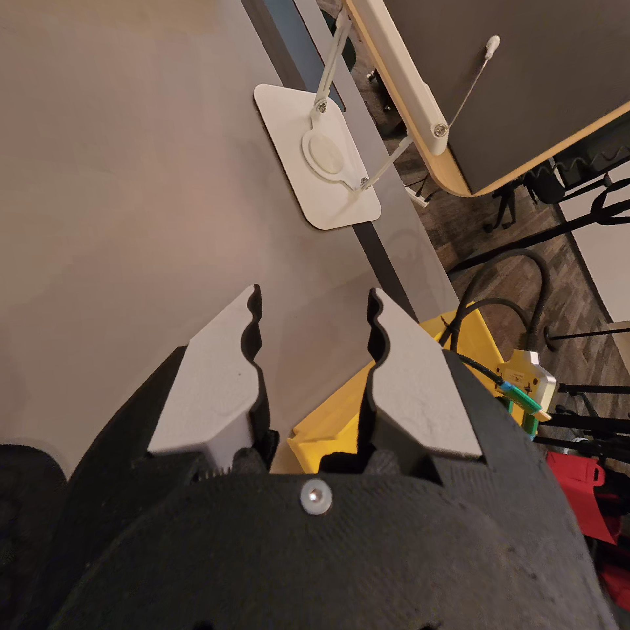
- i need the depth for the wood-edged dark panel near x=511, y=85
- around 25.3 centimetres
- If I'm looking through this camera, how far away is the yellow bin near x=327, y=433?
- around 22.5 centimetres
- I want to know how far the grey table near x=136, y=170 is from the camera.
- around 27.2 centimetres
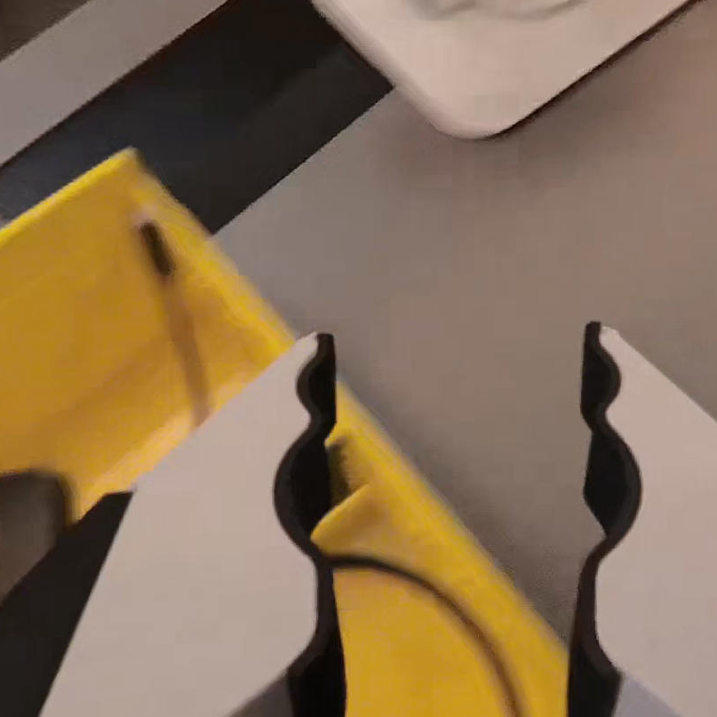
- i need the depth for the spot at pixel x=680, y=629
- around 6.7 centimetres
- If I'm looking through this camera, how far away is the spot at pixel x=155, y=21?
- around 47.5 centimetres
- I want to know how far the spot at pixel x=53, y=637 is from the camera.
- around 7.6 centimetres
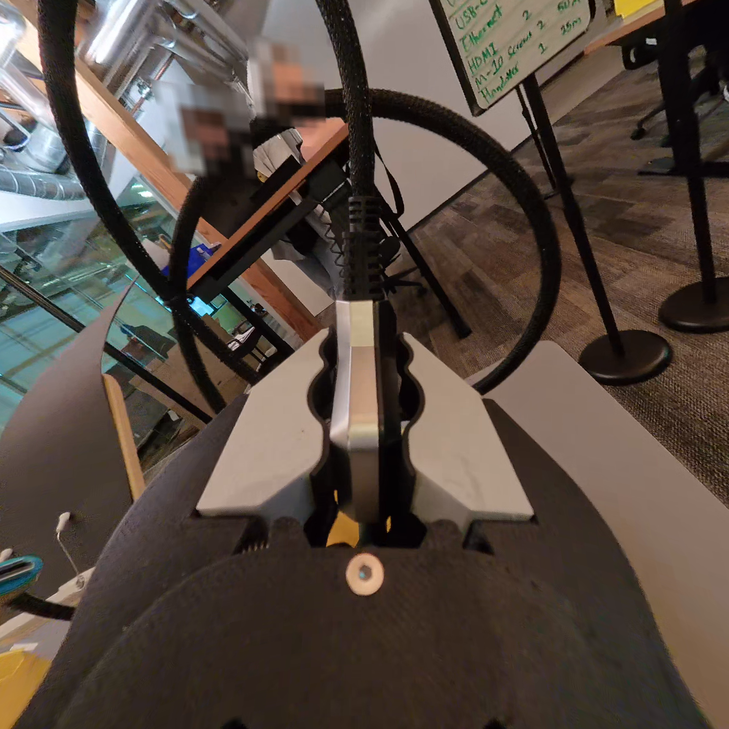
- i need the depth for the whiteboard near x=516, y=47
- around 61.2 centimetres
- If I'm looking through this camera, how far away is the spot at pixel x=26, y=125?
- around 265.8 centimetres
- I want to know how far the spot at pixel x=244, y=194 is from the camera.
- around 139.3 centimetres
